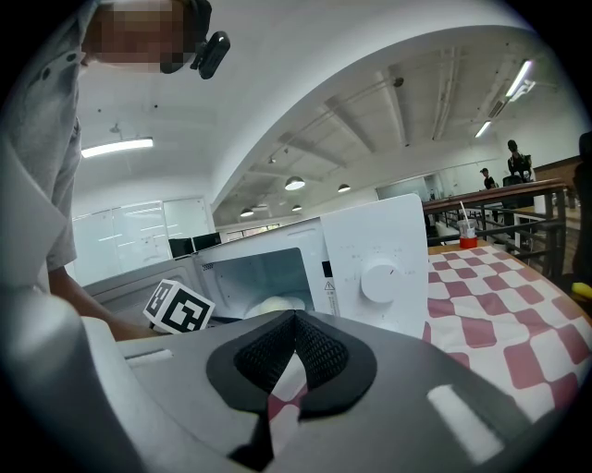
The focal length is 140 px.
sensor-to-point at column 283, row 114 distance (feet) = 3.7
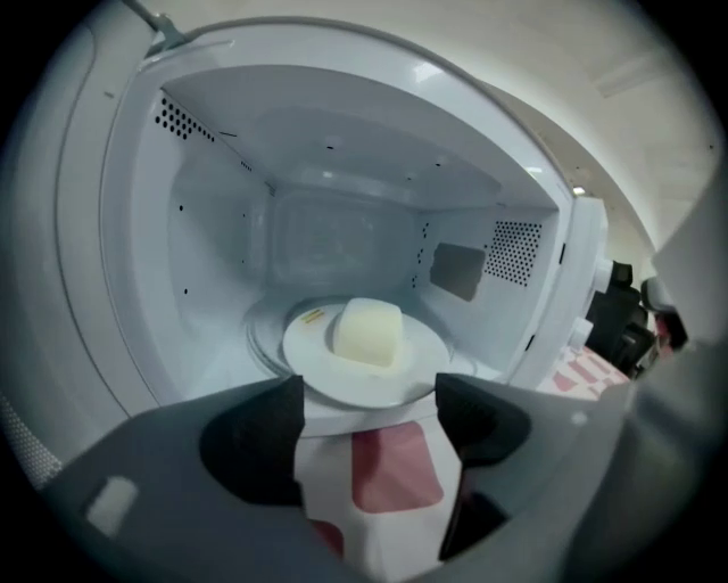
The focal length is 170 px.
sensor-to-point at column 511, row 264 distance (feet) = 0.5
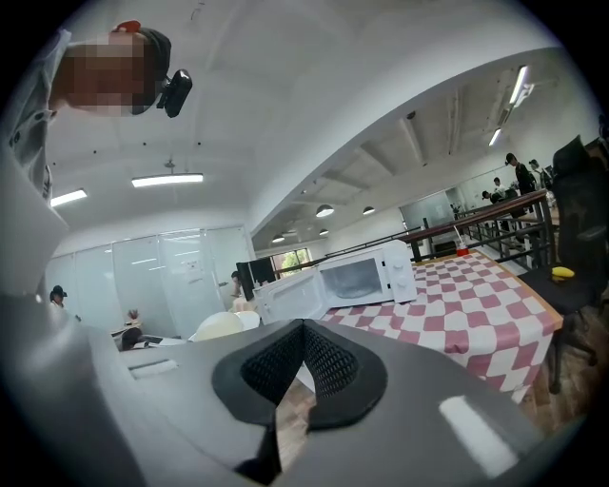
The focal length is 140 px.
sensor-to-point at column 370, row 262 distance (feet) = 2.2
